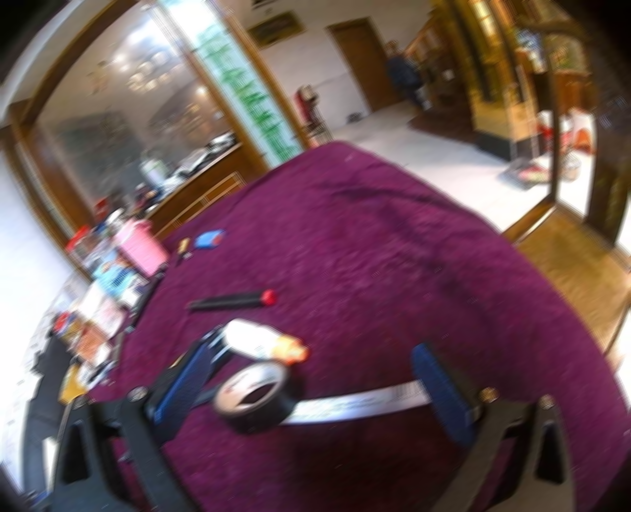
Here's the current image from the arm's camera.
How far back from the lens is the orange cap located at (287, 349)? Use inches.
The camera is 6.4 inches from the orange cap located at (287, 349).
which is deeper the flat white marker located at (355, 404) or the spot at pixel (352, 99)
Looks like the spot at pixel (352, 99).
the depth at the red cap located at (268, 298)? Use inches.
I'd estimate 8.8 inches.
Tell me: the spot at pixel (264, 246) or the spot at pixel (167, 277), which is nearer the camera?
The spot at pixel (264, 246).
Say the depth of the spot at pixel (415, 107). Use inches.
Maybe 97.4 inches.
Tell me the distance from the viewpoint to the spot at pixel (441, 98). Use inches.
81.3 inches or so.
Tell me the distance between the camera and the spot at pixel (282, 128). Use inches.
44.9 inches, roughly.
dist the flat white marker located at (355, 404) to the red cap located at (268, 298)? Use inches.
Close to 5.2 inches.
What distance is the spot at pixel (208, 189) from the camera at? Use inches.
Maybe 42.9 inches.
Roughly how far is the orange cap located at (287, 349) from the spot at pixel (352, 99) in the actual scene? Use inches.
Roughly 189.5 inches in a straight line.
